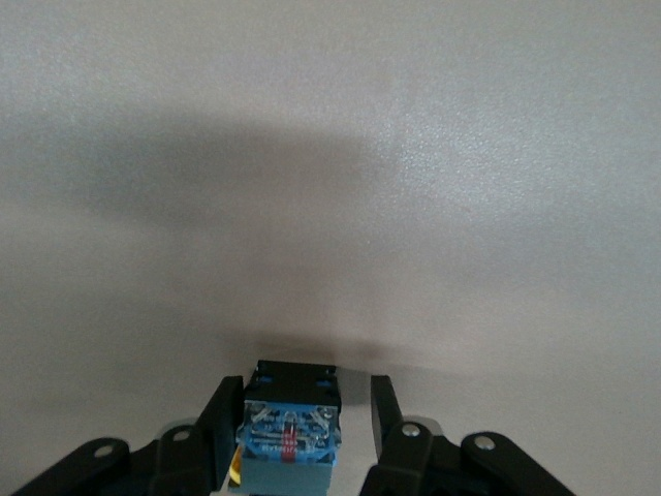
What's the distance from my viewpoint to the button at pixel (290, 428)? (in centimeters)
~12.9 centimeters
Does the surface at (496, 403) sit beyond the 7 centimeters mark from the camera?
yes
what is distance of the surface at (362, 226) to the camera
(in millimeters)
~147 millimeters
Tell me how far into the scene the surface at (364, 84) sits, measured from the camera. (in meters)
~0.136 meters
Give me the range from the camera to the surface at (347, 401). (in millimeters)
~163 millimeters
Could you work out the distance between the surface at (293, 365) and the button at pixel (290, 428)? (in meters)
~0.032 meters
